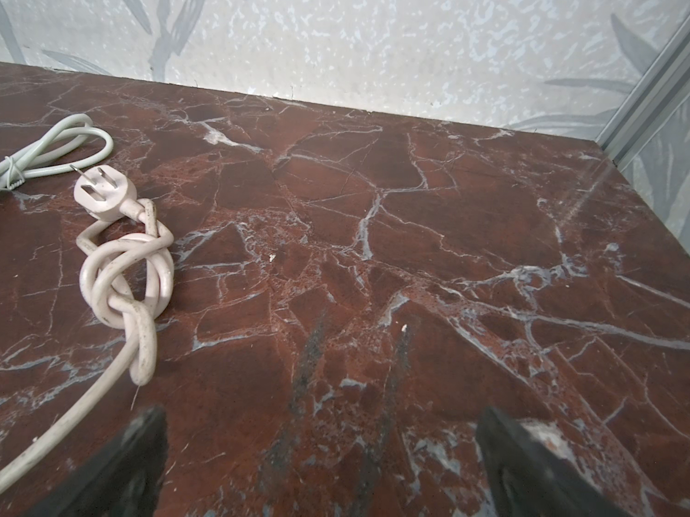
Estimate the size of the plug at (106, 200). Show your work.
True span: about 3.9 cm
Edges: (103, 165), (109, 221)
Apparent span = sqrt((109 - 103)^2 + (221 - 165)^2) = 56 px
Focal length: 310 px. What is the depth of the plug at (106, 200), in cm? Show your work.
Depth = focal length * true span / apparent span = 310 * 3.9 / 56 = 21.6 cm
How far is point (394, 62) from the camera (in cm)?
38.6
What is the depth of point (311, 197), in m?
0.276
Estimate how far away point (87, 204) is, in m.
0.220
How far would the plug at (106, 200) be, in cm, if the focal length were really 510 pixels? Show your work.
Depth = focal length * true span / apparent span = 510 * 3.9 / 56 = 35.5 cm
